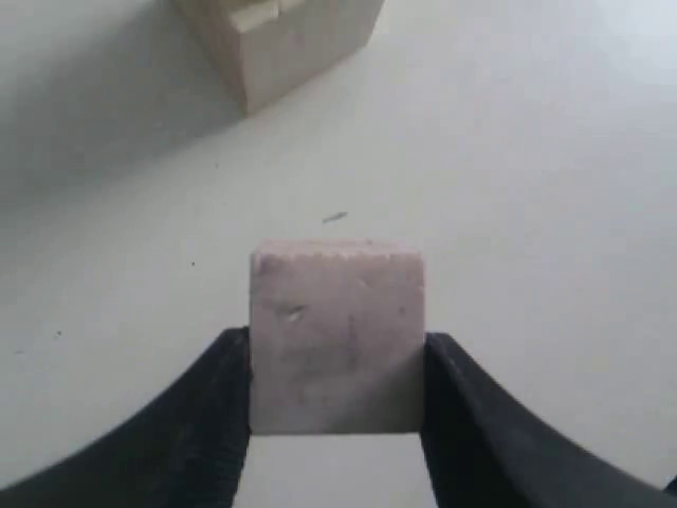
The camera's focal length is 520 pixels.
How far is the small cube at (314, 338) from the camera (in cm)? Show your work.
Physical span ~ 3.6 cm
Edges: (251, 338), (423, 338)
Span in pixels = 423 - 251 = 172 px
Distance = focal length * physical span / span in pixels = 520 * 3.6 / 172 = 10.9 cm
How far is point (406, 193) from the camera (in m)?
0.285
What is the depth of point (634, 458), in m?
0.279
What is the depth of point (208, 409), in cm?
8.4
